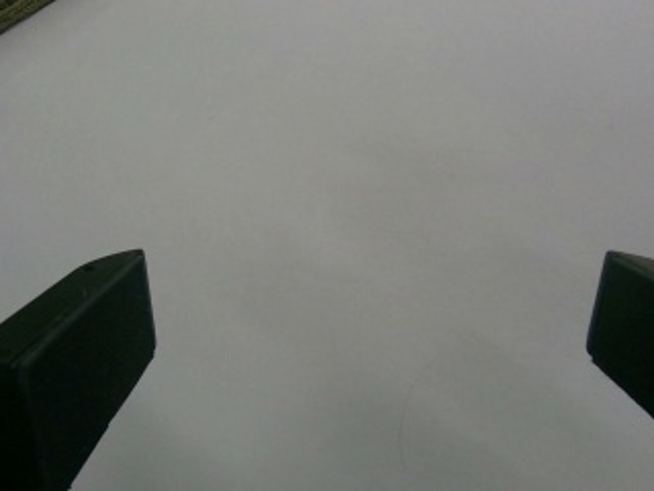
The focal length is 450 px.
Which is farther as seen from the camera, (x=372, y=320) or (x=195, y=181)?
(x=195, y=181)

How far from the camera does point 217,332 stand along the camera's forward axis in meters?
0.20

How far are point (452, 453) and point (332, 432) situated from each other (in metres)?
0.04

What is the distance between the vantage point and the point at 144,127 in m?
0.27

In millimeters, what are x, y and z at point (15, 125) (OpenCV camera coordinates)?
(-205, -79, 289)

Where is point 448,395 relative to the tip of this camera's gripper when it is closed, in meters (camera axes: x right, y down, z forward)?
(0.038, 0.052, 0.059)

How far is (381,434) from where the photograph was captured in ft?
0.55

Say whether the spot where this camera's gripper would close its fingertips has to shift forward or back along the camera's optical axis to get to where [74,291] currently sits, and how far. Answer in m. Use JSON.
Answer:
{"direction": "back", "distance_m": 0.039}

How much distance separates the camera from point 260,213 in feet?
0.74

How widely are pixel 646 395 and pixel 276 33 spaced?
0.964ft

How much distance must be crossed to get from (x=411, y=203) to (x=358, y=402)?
9.7cm

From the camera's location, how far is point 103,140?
0.27 meters

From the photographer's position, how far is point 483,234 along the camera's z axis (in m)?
0.20

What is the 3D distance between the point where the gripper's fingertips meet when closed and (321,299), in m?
0.09

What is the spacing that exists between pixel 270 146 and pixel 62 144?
0.444ft

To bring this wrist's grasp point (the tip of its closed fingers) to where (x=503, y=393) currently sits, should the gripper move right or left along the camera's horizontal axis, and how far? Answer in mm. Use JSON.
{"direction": "right", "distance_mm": 59}

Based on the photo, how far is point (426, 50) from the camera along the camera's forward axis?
0.27 m

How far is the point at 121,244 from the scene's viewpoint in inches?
9.03

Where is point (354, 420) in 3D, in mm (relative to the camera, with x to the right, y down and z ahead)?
(11, 68, 172)

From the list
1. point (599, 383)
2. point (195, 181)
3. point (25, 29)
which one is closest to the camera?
point (599, 383)

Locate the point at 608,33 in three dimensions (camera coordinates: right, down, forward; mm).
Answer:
(164, -123, 257)

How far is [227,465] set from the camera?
0.556 feet

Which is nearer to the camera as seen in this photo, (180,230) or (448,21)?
(180,230)

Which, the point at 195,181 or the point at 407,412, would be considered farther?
the point at 195,181

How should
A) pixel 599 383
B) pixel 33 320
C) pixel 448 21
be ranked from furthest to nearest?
pixel 448 21, pixel 599 383, pixel 33 320

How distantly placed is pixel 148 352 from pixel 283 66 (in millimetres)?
236

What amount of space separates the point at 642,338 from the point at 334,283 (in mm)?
133
